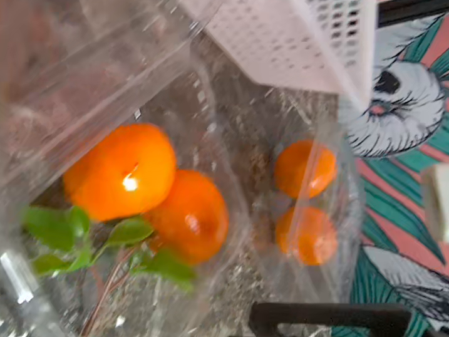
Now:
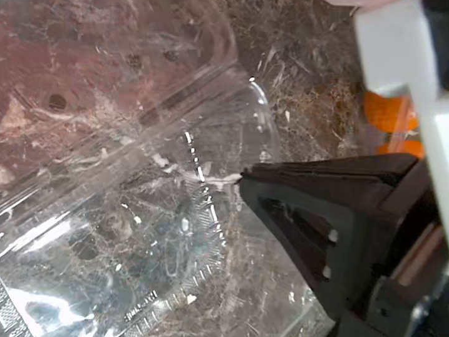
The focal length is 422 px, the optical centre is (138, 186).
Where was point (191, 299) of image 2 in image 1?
[120, 322]
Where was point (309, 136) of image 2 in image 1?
[231, 189]
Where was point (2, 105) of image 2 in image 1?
out of view
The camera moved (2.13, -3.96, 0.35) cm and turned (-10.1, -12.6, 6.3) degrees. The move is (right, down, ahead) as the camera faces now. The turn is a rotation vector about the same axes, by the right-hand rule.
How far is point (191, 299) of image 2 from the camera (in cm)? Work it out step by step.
In image 1: (120, 322)
Lens distortion: small, but non-square pixels can throw off triangulation
Estimated depth: about 28.4 cm
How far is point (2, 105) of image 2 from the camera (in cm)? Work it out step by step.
In image 1: out of view, so can't triangulate
Estimated depth: about 20.5 cm
